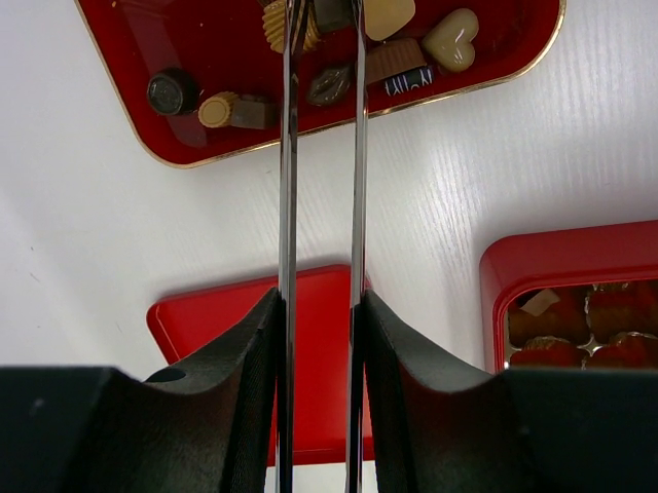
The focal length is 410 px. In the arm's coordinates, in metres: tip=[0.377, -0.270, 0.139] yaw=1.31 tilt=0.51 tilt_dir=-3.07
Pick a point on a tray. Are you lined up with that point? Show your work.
Tray: pixel (211, 38)
Spot straight below the gripper: (356, 204)
Gap right in the picture ≈ -0.087 m
Gap up in the picture ≈ 0.096 m
Picture right, in the arm's axes = (cos(yaw), sin(yaw)) = (cos(1.31), sin(1.31)) = (0.258, 0.966)
Picture up, in the arm's axes = (-sin(yaw), cos(yaw)) = (-0.966, 0.258)
Move = gap right × picture right + gap up × picture up = -0.087 × (0.258, 0.966) + 0.096 × (-0.966, 0.258) = (-0.115, -0.059) m
New position = tip + move = (0.377, -0.270) + (-0.115, -0.059) = (0.262, -0.329) m
Distance to move = √((-0.115)² + (-0.059)²) = 0.129 m
Lined up (within 0.02 m)? 0.129 ≥ 0.02, so no
